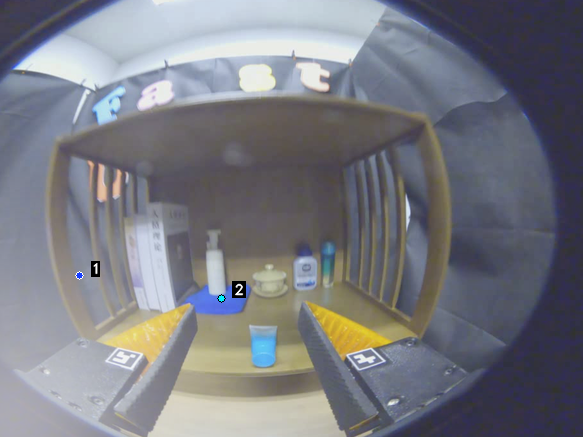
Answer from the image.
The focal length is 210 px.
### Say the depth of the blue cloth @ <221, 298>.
roughly 419 mm

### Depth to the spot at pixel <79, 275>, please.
roughly 559 mm

